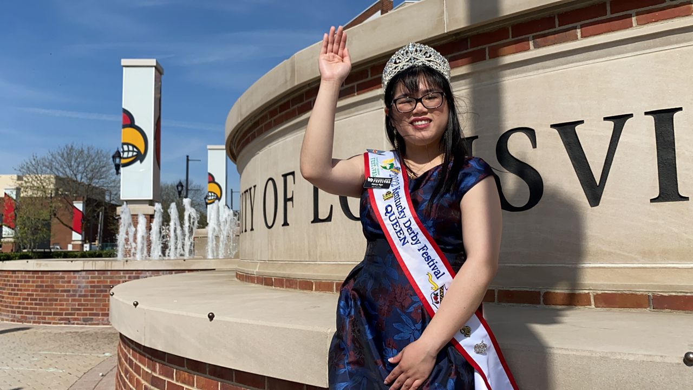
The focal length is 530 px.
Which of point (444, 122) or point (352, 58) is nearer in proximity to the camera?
point (444, 122)

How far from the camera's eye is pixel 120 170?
2162cm

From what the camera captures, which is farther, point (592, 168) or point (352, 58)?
point (352, 58)

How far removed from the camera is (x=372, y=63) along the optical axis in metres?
4.11

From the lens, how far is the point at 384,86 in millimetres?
1874

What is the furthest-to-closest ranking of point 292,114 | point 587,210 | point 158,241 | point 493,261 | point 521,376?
point 158,241
point 292,114
point 587,210
point 521,376
point 493,261

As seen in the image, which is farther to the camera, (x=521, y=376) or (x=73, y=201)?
(x=73, y=201)

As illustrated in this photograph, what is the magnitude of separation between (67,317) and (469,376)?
483 inches

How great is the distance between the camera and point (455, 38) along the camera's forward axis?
12.0 ft

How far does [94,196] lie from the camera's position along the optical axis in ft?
142

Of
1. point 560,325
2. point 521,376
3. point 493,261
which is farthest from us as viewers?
point 560,325

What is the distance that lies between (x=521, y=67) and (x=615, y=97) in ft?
1.96

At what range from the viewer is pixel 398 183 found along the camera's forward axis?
71.2 inches

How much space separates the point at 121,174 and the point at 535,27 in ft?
68.8

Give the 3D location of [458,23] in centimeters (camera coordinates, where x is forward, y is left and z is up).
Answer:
(353, -75, 114)

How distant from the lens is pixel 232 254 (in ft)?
52.9

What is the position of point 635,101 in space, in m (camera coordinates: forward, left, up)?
(3.02, -1.65, 0.54)

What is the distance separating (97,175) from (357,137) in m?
43.8

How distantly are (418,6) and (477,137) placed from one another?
1.05 m

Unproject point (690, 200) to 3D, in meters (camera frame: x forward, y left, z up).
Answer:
(2.88, -1.87, -0.03)

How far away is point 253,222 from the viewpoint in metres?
5.84

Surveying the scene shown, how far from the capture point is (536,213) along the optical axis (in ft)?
10.6

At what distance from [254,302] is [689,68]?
3.04 meters
